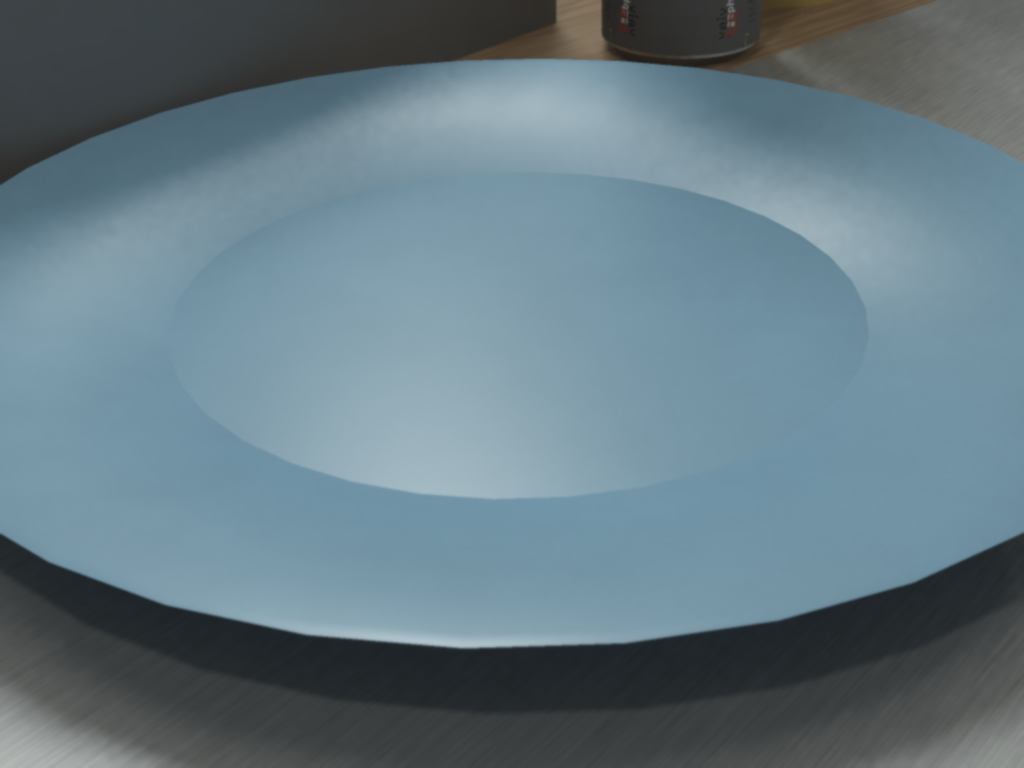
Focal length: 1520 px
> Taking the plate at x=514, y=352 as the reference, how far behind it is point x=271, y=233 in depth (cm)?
5.5cm.
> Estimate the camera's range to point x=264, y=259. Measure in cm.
36.2cm.
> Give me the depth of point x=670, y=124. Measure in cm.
41.7cm.
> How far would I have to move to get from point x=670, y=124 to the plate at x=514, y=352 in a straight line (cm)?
12.3cm.
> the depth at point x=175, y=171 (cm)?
39.0cm.
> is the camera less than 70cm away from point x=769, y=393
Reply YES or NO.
YES.
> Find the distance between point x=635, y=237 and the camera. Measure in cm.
37.0cm.
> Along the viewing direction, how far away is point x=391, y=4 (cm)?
47.2cm.
